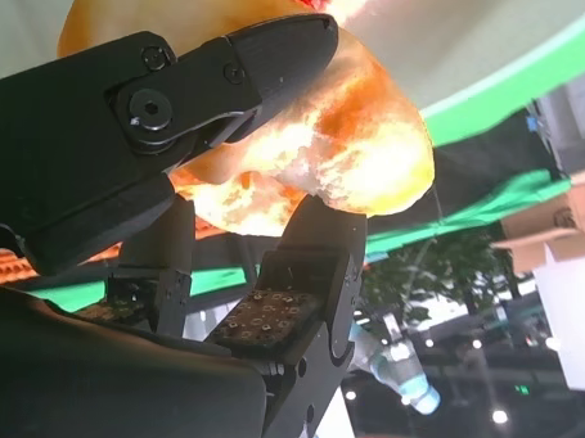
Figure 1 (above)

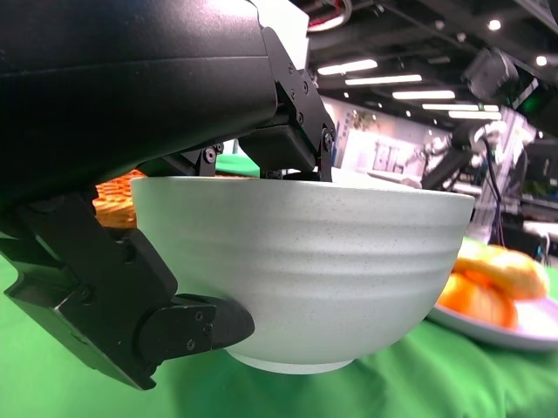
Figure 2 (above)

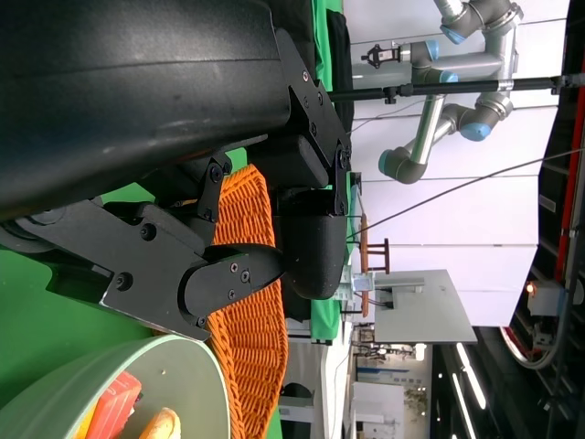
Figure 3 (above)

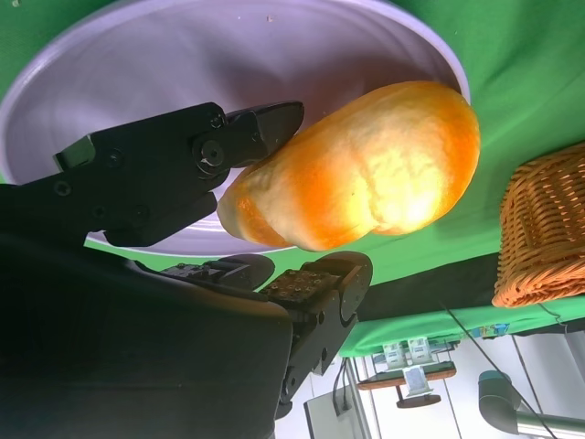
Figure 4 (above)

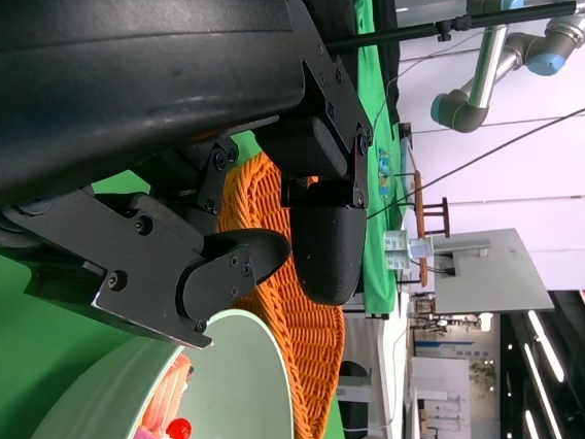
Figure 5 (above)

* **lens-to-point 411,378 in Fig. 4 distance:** 79 cm
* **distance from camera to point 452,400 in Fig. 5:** 546 cm
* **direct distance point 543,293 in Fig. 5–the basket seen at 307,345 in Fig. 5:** 106 cm
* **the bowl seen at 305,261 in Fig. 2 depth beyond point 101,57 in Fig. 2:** 7 cm
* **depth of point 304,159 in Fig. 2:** 15 cm
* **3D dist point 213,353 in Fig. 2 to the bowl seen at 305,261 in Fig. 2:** 14 cm
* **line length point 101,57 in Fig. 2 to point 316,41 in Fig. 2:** 612 cm
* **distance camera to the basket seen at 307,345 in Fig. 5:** 50 cm
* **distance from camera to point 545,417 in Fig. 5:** 508 cm
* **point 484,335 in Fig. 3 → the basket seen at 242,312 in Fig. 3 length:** 564 cm
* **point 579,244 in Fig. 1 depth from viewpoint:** 223 cm
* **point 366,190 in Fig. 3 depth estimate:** 207 cm
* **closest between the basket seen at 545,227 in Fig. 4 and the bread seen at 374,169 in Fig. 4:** the bread
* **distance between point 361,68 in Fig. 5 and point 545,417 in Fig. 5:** 603 cm
